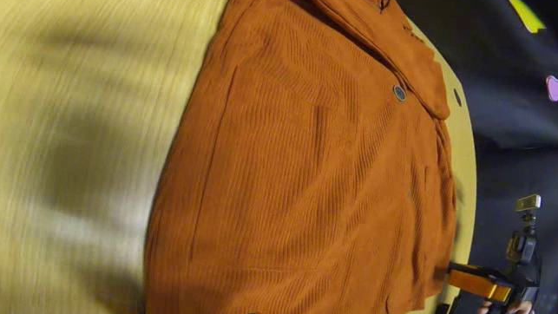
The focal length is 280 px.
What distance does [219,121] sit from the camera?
0.478 feet

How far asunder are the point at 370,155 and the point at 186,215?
6.03 inches

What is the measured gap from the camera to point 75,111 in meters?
0.104

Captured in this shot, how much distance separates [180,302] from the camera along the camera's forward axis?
0.115m

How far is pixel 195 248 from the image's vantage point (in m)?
0.125

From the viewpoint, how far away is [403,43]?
0.313 metres

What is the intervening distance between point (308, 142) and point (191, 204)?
0.089 m

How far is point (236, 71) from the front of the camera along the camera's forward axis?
15.7 centimetres

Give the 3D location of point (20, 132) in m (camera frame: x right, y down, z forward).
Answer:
(-0.114, -0.021, 0.086)

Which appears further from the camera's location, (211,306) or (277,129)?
(277,129)

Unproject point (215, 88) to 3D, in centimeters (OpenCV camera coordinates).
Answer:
(-3.3, -4.4, 14.8)

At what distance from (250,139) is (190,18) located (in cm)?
9.7

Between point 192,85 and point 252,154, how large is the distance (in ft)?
0.181

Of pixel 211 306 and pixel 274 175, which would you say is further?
pixel 274 175

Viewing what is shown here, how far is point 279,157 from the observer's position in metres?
0.165

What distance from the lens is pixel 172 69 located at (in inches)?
5.44

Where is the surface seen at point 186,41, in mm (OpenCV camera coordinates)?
(-48, -81, 146)

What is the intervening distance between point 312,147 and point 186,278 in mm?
119

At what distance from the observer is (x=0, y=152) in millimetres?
79

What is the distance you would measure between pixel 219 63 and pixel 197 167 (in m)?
0.072
